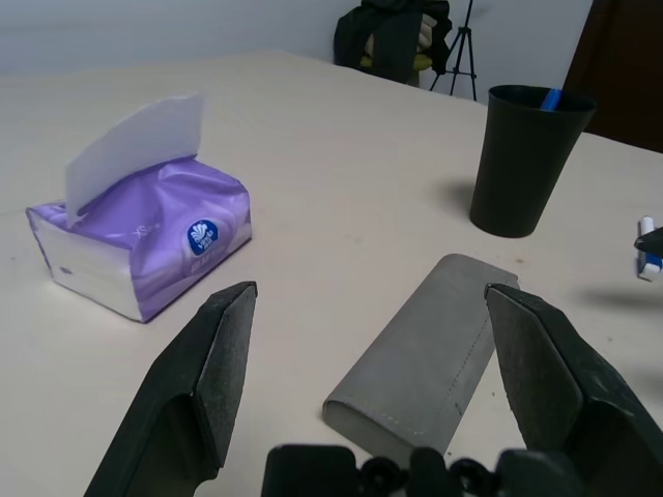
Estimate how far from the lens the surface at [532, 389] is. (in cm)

Somewhere near 9.2 centimetres.

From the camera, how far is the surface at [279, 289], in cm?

Maybe 28.9 centimetres.

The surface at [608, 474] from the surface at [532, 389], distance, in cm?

roughly 2.2 centimetres

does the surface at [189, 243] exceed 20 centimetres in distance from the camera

yes

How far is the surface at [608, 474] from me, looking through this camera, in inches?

I'd estimate 2.8 inches.

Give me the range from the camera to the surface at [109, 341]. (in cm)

Approximately 24.2 centimetres.

